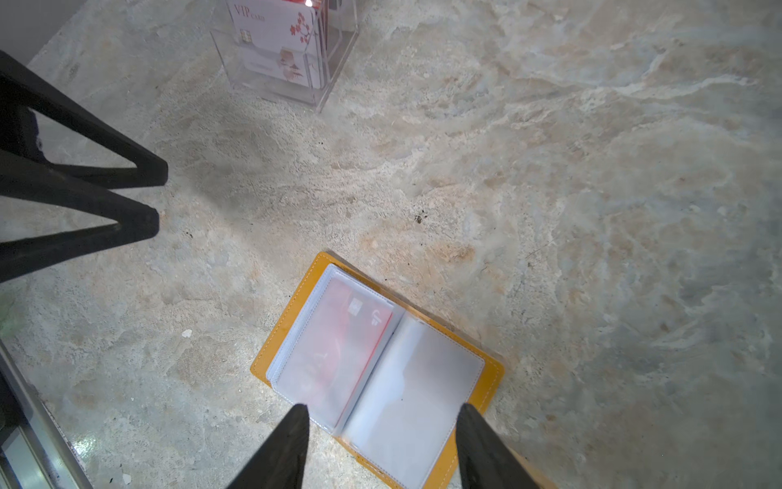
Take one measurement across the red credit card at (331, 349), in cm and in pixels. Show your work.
Physical span ~ 5.5 cm
Edges: (301, 333), (366, 367)
Span in pixels = sqrt((366 - 301)**2 + (367 - 333)**2) = 73 px
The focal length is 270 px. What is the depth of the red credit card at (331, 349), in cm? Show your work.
Distance = focal length * physical span / span in pixels = 270 * 5.5 / 73 = 20.3 cm
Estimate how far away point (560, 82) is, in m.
0.230
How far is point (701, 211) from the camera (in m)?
0.194
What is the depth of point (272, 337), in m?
0.217
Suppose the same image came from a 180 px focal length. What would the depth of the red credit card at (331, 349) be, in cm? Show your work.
Distance = focal length * physical span / span in pixels = 180 * 5.5 / 73 = 13.6 cm
